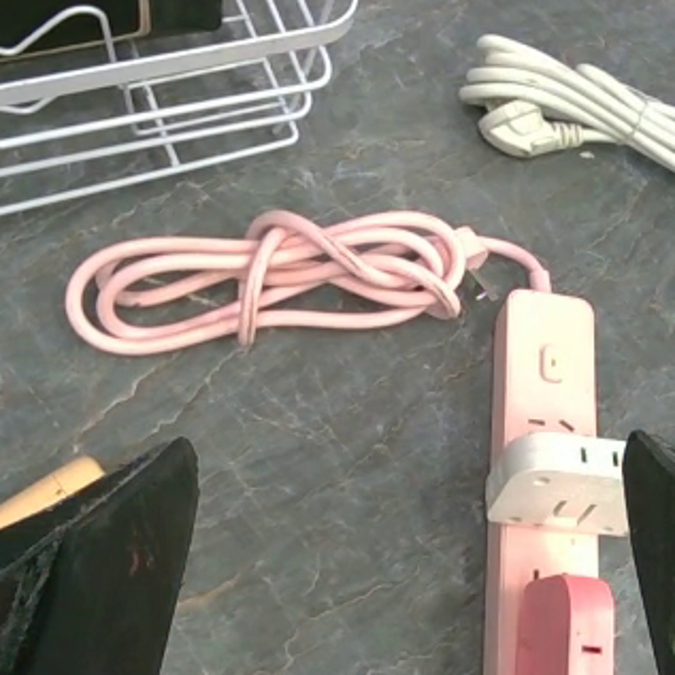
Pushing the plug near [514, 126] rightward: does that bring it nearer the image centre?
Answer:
No.
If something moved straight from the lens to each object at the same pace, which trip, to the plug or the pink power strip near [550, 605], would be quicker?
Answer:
The pink power strip.
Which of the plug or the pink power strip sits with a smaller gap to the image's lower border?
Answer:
The pink power strip.
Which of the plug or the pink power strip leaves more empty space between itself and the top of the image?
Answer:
The pink power strip.
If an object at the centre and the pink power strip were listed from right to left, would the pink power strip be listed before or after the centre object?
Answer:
Before.
